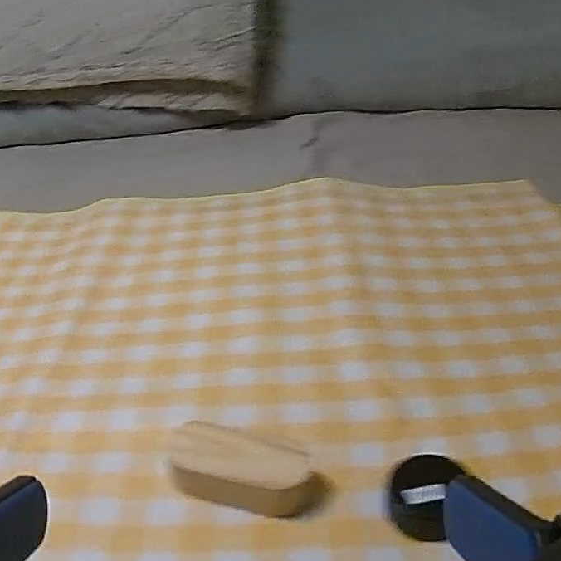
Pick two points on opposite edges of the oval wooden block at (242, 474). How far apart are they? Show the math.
Real size ≈ 4.3 cm
Edge pixels: (235, 507), (252, 433)
Apparent size = √((252 − 235)² + (507 − 433)²) = 76 px
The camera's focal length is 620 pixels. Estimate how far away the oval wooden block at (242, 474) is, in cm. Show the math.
Depth = focal length × real size ÷ apparent size = 620 × 4.3 ÷ 76 = 35.1 cm
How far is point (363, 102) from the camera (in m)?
0.96
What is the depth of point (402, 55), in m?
0.93
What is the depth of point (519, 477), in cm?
32.9
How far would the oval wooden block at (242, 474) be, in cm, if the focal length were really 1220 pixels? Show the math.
Depth = focal length × real size ÷ apparent size = 1220 × 4.3 ÷ 76 = 69.0 cm
